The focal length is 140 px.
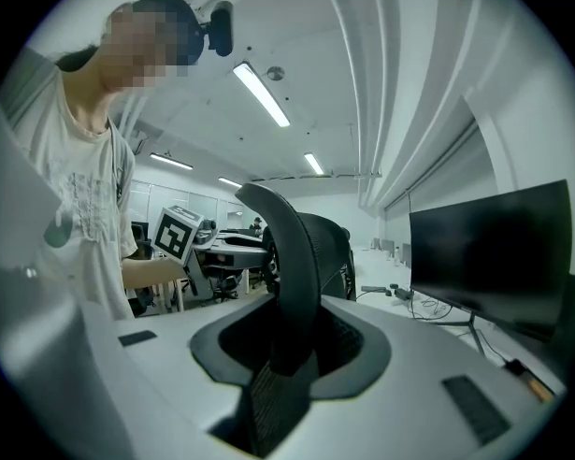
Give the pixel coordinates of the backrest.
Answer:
(293,264)

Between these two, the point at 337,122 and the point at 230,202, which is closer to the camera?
the point at 337,122

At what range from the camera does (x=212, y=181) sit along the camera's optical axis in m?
4.830

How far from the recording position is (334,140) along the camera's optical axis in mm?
2847

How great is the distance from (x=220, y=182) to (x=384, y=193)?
5.462 m

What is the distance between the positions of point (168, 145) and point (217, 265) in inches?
196.81

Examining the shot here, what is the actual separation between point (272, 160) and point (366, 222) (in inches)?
142.81

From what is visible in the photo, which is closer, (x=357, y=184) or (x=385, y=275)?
(x=385, y=275)

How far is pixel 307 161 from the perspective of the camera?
410.8 centimetres

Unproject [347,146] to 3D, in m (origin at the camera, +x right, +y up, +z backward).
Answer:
(1.440, 2.020, -2.956)

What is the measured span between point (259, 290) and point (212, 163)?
15.756ft

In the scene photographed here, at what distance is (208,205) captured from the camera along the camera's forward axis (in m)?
4.793

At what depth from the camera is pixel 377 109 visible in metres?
1.557

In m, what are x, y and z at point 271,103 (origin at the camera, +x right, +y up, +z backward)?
(-0.212, 1.639, -1.455)

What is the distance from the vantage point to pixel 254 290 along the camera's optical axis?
8.511 ft

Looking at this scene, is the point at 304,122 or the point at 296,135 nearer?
the point at 304,122

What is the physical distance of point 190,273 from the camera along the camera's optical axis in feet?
0.626

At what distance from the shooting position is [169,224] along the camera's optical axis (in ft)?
0.568
